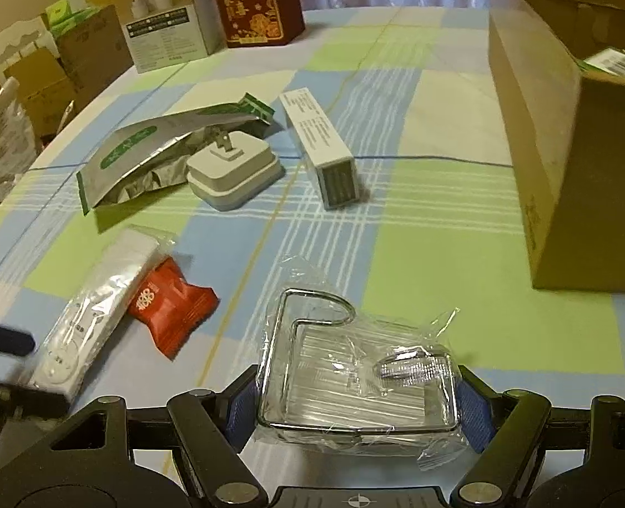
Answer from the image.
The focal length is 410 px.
**How far does pixel (105, 28) lie from the point of view of this shot? I need it in centimeters.**
112.2 centimetres.

**Let me check the distance from pixel (345, 293) to pixel (283, 424). I need it in centimeters.**
12.8 centimetres.

**how much further back is pixel (345, 293) compared to pixel (174, 446)
I need it in centimeters.**
15.3 centimetres.

**Let me know the depth of pixel (283, 424). I need it in centimeters.**
11.2 centimetres.

**How far back from the lens is pixel (90, 54)? I need it in centimeters.**
107.0 centimetres.

**What's the camera's distance to pixel (262, 473)? I need it in centimeters.**
17.2 centimetres.

